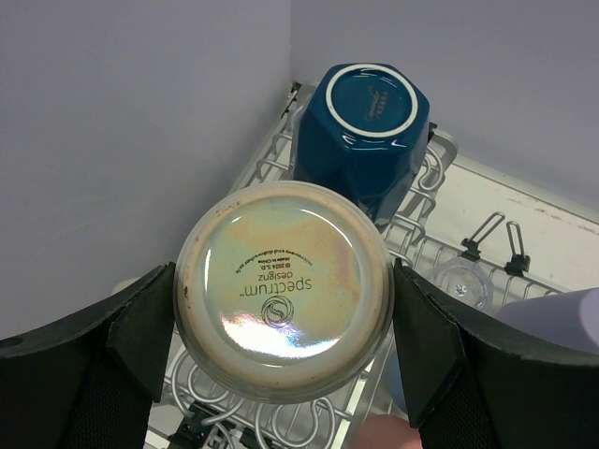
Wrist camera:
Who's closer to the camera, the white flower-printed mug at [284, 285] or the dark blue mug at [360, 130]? white flower-printed mug
